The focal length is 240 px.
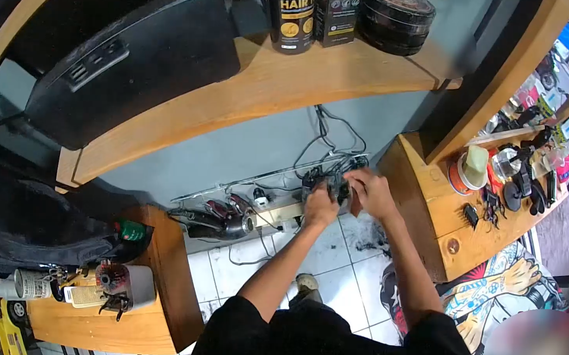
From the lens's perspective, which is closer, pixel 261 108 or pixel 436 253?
pixel 261 108

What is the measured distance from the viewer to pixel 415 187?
47.3cm

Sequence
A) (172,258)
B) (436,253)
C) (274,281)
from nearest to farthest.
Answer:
(274,281) < (436,253) < (172,258)

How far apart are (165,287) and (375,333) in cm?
119.0

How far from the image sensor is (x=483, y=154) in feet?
1.175

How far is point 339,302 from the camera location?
1.146m

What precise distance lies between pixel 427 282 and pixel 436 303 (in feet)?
0.139

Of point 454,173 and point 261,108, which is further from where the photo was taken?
point 454,173

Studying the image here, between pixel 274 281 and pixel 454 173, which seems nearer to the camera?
pixel 274 281

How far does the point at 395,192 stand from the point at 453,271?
0.259 m

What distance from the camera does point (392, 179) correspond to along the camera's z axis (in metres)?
0.587

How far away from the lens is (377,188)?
42.2 cm

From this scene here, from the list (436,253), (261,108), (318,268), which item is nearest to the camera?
(261,108)

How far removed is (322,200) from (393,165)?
0.227 m

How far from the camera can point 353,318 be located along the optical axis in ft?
3.617

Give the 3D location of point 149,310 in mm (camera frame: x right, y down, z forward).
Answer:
(-292, 274, 389)

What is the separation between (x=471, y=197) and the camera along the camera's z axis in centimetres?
43.1

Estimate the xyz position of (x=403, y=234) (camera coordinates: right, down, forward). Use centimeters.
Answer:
(21.3, 9.9, 38.2)

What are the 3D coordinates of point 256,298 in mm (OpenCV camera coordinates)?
(-42, 175, 313)

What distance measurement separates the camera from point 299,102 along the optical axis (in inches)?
6.46

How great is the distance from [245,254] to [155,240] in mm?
884

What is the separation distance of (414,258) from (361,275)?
3.127 feet

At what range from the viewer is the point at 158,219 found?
1.647ft
